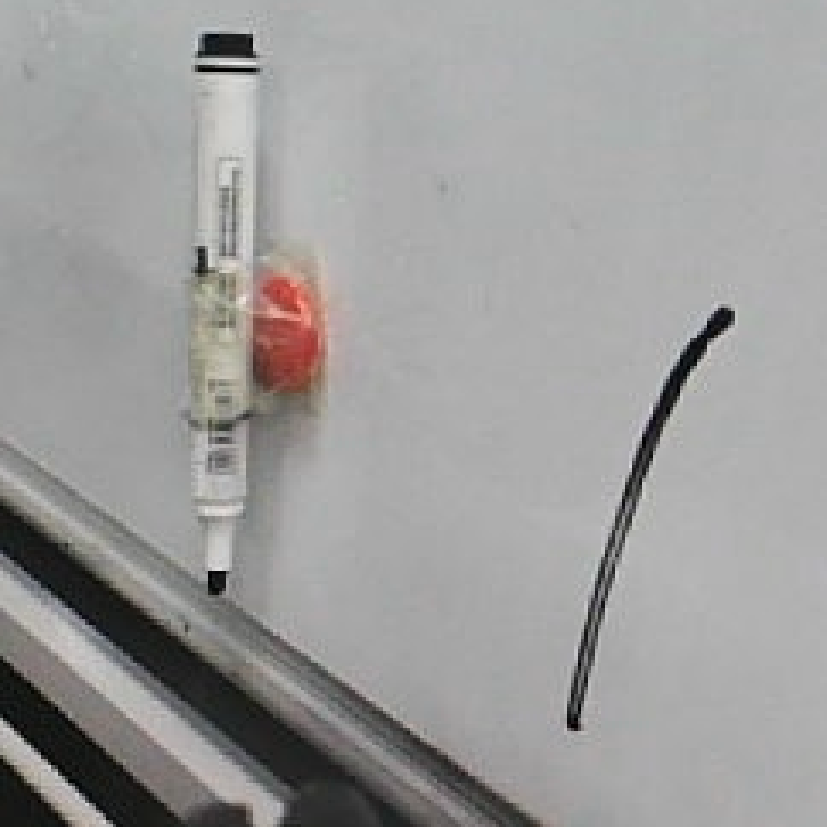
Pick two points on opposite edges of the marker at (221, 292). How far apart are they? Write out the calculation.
Physical size ≈ 14.6 cm
Opposite edges: (215, 592), (228, 36)
Size in the image = sqrt((228 - 215)^2 + (592 - 36)^2) = 556 px
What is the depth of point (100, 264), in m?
0.488
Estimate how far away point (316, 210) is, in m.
0.402
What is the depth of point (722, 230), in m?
0.306
